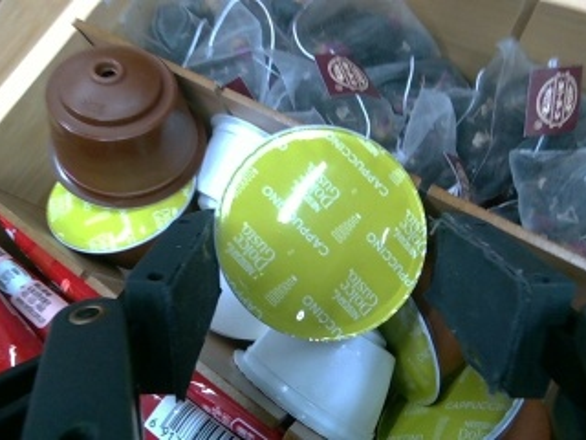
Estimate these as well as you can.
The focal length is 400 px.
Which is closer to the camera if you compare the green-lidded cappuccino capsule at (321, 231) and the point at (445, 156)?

It's the green-lidded cappuccino capsule at (321, 231).

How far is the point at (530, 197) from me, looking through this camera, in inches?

Depth: 4.9 inches.

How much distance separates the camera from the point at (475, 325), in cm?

About 8.0 centimeters.

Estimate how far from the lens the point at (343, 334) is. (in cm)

About 8.4 centimeters.

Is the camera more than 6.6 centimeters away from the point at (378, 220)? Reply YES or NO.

YES

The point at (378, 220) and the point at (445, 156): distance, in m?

I'd say 0.051 meters.

